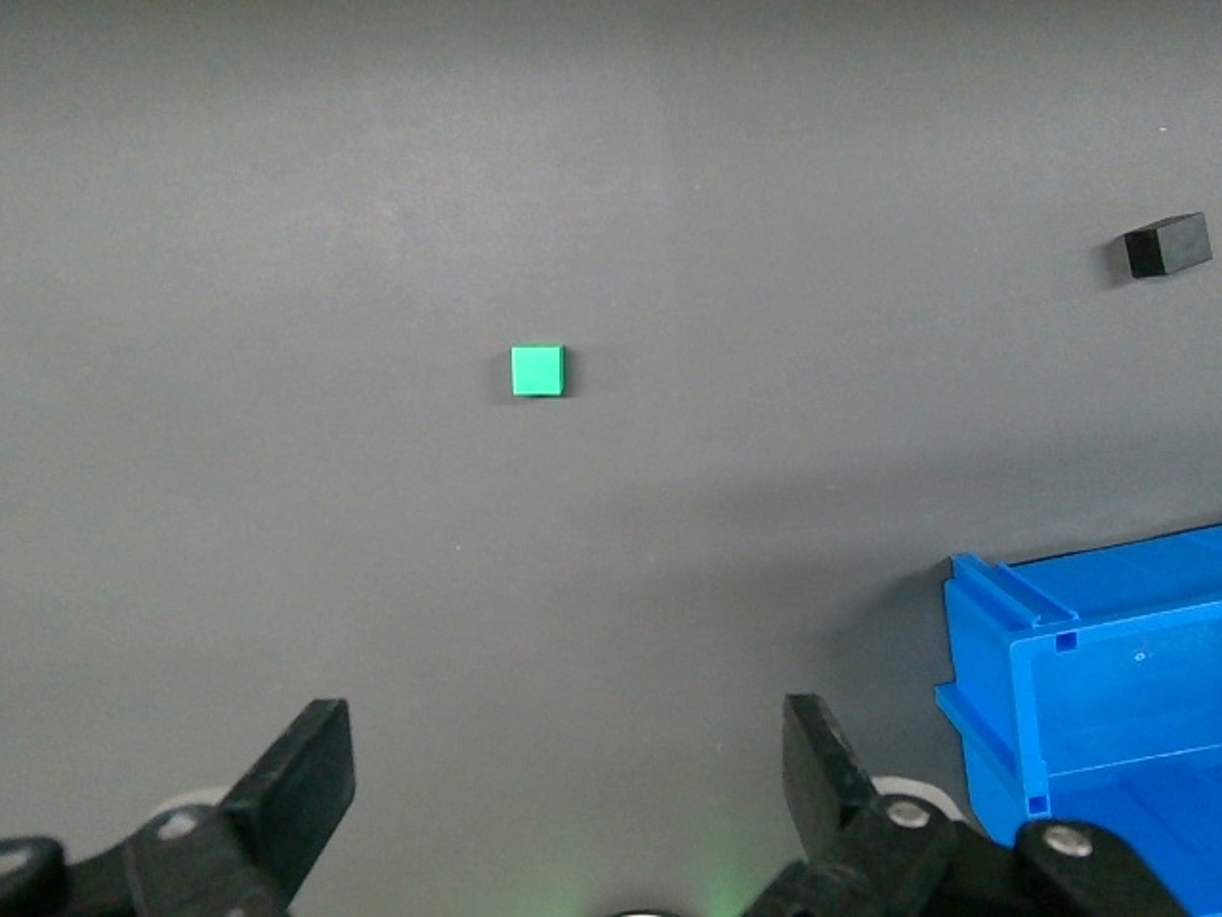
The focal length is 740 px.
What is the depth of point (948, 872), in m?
0.099
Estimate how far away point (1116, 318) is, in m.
0.570
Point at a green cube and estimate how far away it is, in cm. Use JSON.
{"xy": [541, 373], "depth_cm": 56.8}
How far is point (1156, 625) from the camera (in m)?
0.476
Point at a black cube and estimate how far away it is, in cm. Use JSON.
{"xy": [1163, 247], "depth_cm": 54.1}
